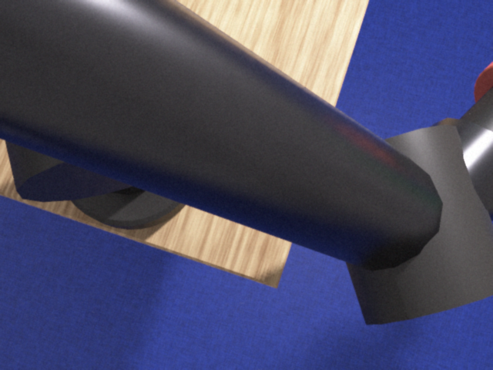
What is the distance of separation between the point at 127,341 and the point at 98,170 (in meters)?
1.152

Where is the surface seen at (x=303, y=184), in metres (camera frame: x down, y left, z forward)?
(0.000, -0.025, 0.244)

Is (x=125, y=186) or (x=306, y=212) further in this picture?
(x=125, y=186)

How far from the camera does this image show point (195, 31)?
20.1 cm

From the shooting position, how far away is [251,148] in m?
0.219

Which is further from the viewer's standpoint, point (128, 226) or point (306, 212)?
point (128, 226)

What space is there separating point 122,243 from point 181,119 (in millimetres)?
1167

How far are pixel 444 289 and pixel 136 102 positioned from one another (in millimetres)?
217

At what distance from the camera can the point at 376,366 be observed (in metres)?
1.276

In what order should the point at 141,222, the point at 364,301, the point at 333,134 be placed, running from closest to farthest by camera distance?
the point at 333,134, the point at 364,301, the point at 141,222

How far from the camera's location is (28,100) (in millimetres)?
167

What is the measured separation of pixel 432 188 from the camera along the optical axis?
32.3cm

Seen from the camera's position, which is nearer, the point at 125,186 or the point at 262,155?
the point at 262,155

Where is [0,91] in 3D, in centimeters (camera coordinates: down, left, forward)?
(-2.7, 7.1, 16.2)

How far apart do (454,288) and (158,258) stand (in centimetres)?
105.5

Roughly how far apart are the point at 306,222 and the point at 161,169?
8.4 centimetres

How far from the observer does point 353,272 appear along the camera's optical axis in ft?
1.174

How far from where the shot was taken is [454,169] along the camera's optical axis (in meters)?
0.337

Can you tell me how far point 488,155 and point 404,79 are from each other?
1105 millimetres

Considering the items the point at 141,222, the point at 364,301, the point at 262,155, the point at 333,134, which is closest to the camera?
the point at 262,155

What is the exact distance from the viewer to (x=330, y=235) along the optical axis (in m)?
0.278

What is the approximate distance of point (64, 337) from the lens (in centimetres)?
128.0

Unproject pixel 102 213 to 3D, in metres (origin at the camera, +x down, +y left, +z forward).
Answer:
(0.024, 0.120, 0.471)
